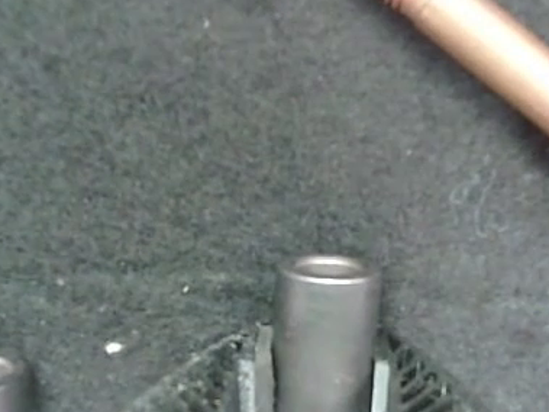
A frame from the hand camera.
measured distance the dark sleeve at [326, 364] to the point at [430, 225] (cm) ... 3
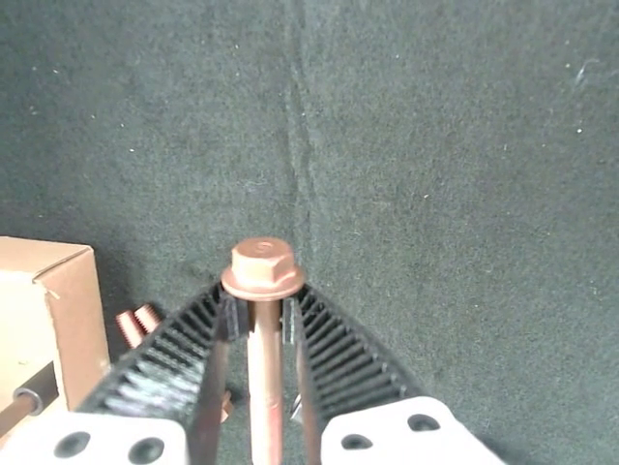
measured distance the point at [184, 41] to the dark table at [435, 145] (cm) ... 13
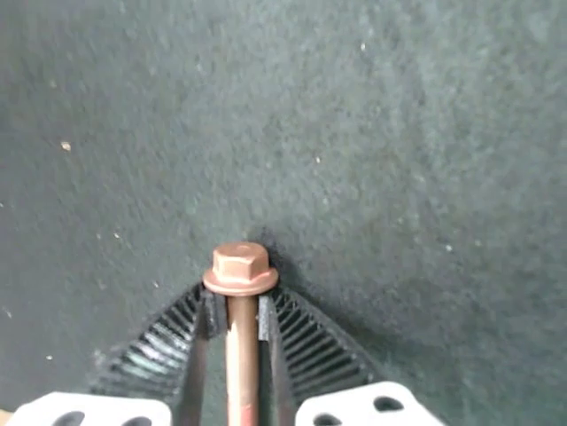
measured distance the black cloth-covered table at [400, 132] to the copper-coloured hex-head bolt at [240, 268] (cm) ... 5
